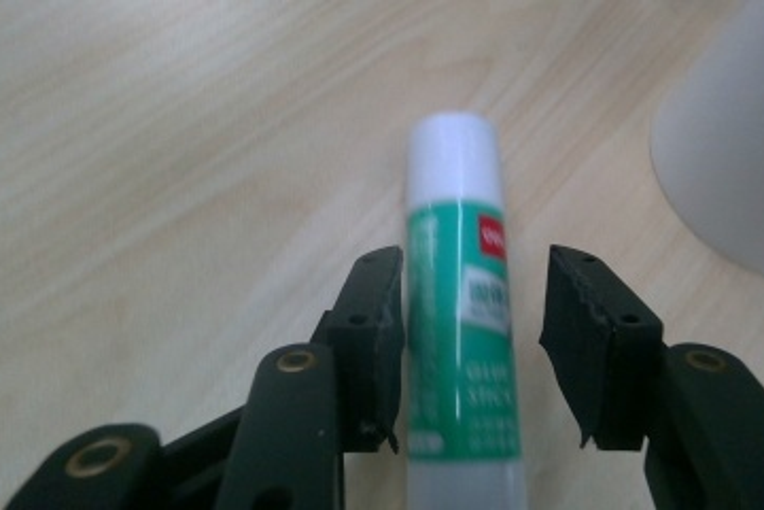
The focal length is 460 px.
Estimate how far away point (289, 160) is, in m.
0.140
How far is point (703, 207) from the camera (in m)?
0.138
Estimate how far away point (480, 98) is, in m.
0.156
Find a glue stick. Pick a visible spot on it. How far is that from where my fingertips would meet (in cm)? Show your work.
Where the fingertips would meet: at (470, 285), depth ≈ 11.4 cm
Glue stick: at (465, 472), depth ≈ 9.2 cm
Forward = object depth - fingertip depth = 9.2 - 11.4 = -2.2 cm
Right of the fingertips ≈ -0.3 cm
Down from the fingertips ≈ 3.6 cm
Distance = √(forward² + right² + down²) = √((-2.2)² + (-0.3)² + 3.6²) = 4.2 cm
